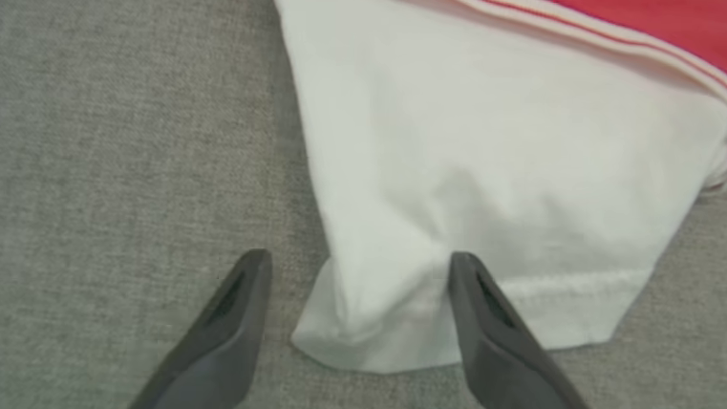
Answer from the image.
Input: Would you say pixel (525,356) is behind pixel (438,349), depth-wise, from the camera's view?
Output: no
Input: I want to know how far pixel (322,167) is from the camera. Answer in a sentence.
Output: Pixel (322,167) has a depth from the camera of 9.9 cm.
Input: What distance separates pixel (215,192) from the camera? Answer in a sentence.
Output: The estimated depth of pixel (215,192) from the camera is 11.1 cm.
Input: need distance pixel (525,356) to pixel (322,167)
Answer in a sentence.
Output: Pixel (525,356) and pixel (322,167) sit about 5.4 cm from each other.
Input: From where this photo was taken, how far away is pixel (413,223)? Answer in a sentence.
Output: The camera sees pixel (413,223) at a depth of 10.0 cm.
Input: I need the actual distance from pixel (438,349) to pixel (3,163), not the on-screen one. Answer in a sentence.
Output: A straight line from pixel (438,349) to pixel (3,163) would be 10.8 cm long.
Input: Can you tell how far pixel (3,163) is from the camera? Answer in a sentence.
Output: The estimated depth of pixel (3,163) from the camera is 10.1 cm.
